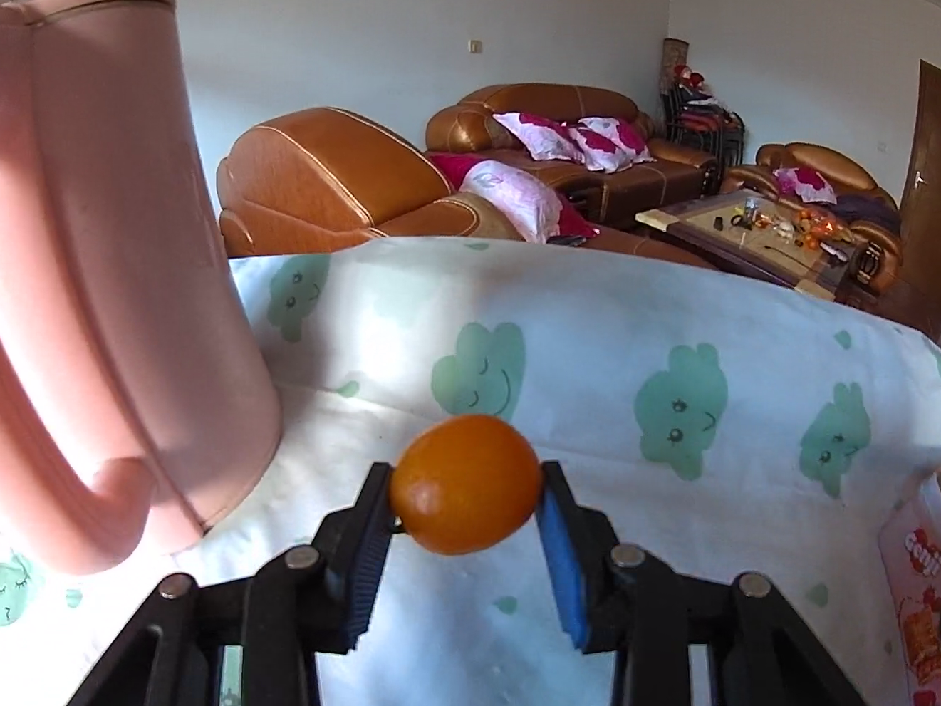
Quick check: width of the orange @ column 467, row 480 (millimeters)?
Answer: ~37 millimeters
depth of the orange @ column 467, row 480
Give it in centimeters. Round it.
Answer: ~10 centimeters
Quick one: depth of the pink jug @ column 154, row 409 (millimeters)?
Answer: ~126 millimeters
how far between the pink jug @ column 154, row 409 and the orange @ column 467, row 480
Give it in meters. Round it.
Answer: ~0.12 meters
